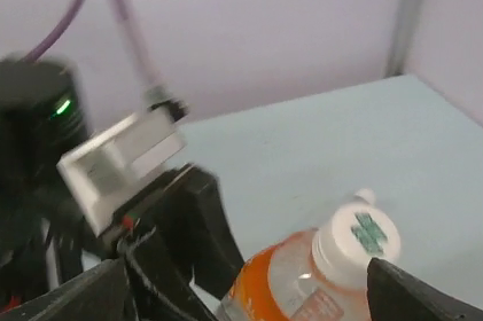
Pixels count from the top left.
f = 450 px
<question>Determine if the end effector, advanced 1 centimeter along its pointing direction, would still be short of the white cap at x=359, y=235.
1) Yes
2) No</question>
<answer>1</answer>
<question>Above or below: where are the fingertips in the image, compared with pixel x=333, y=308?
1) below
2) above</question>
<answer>2</answer>
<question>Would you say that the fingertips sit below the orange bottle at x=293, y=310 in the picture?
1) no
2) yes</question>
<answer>1</answer>
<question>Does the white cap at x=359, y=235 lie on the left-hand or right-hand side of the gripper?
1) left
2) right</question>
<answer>2</answer>
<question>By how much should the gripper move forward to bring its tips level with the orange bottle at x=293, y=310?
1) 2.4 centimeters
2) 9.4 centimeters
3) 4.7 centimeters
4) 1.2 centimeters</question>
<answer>4</answer>
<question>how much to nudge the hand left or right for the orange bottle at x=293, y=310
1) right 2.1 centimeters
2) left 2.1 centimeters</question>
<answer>1</answer>
